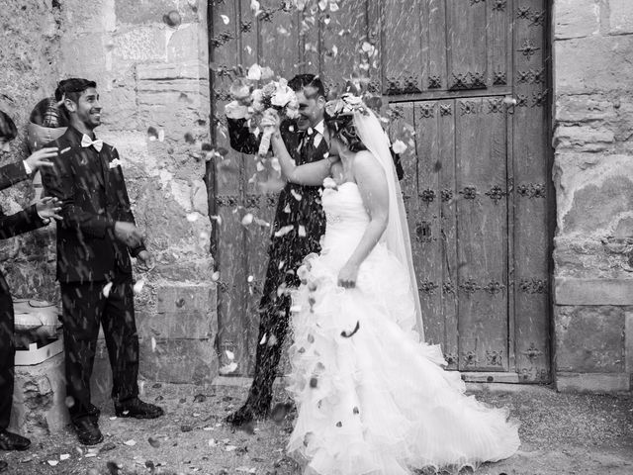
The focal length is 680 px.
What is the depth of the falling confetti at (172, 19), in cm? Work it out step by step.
Opposite edges: (162, 18), (181, 18)
True size ≈ 12.4 cm
Apparent size = 181 - 162 = 19 px
Depth = focal length * true size / apparent size = 680 * 12.4 / 19 = 443.8 cm
